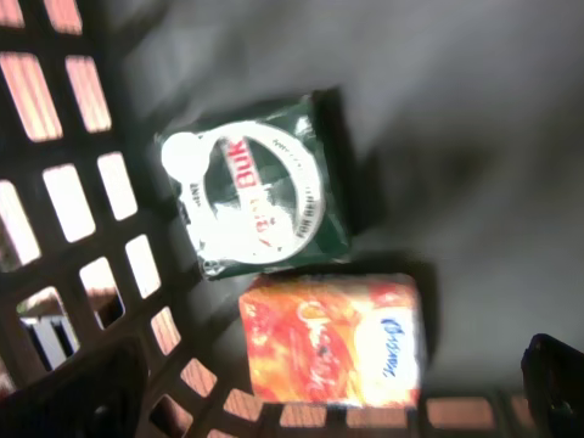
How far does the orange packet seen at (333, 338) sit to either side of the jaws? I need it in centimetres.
0.2 cm to the right
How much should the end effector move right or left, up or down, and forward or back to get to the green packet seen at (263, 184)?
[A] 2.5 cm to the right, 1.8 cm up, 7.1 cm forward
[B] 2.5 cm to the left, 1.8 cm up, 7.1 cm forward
B
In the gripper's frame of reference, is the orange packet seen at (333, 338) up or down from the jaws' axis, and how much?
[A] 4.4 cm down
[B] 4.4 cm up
A
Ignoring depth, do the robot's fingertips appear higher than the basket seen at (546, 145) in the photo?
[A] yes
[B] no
B
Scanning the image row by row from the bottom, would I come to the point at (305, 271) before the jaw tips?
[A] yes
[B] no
B
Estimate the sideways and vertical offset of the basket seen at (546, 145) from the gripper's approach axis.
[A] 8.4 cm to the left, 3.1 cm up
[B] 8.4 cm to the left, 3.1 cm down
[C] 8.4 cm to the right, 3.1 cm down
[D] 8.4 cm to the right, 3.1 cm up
D
